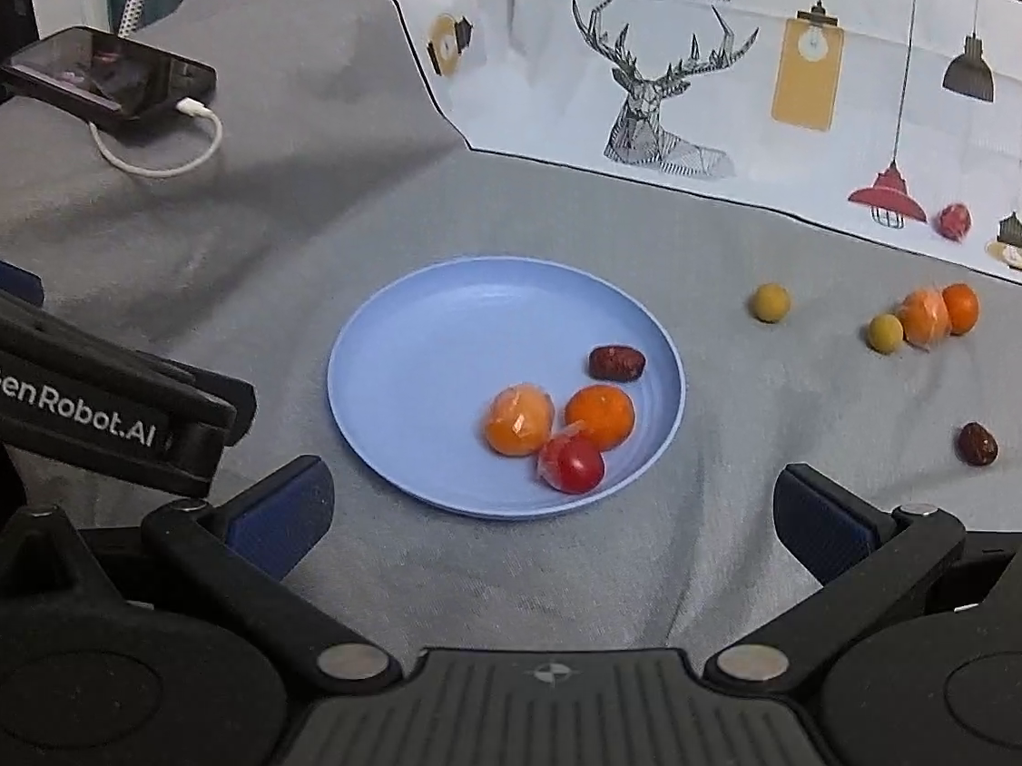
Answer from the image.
In a left-right mirrored copy of the photo, which side of the red fruit seen at [573, 466] is the phone seen at [114, 82] on, left or right? right
If you crop this photo from the bottom edge upward, is the red fruit seen at [573, 466] the last of the two to be cut away, compared with the phone seen at [114, 82]? no
Would the centre of the photo get closer to the phone seen at [114, 82] if the phone seen at [114, 82] were nudged slightly rightward? yes
If y grows downward from the top of the photo, does the red fruit seen at [573, 466] have a smaller y than the phone seen at [114, 82]? no
